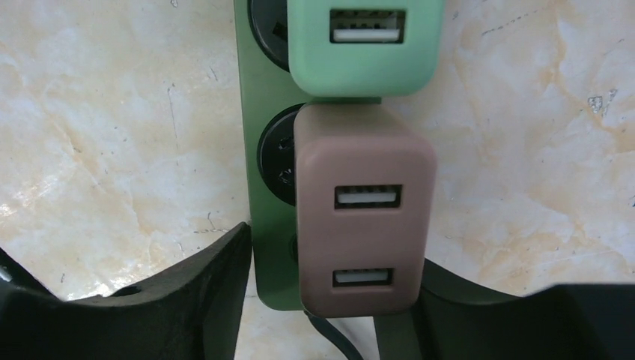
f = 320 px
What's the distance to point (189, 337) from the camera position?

7.0 centimetres

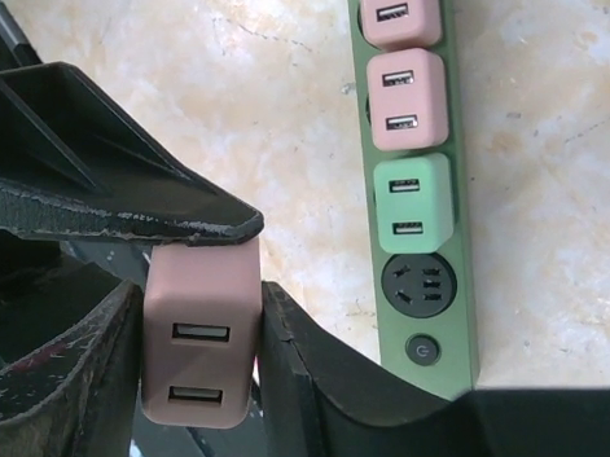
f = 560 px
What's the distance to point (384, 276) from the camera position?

30.2 centimetres

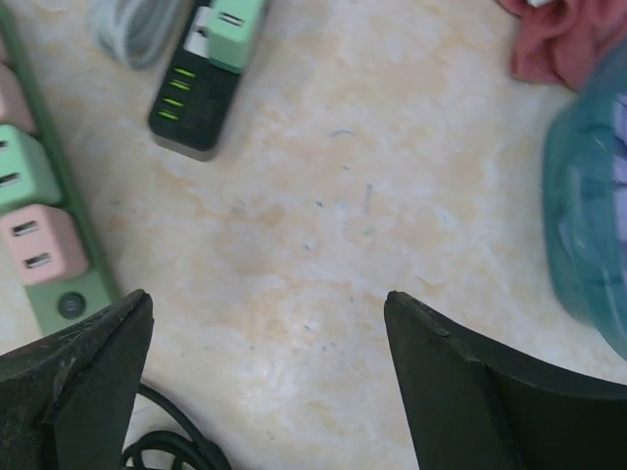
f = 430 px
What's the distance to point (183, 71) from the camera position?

27.9 centimetres

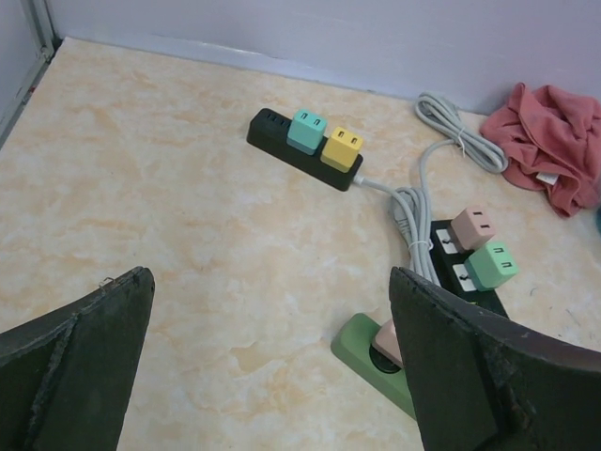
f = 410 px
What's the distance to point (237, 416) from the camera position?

37.1 centimetres

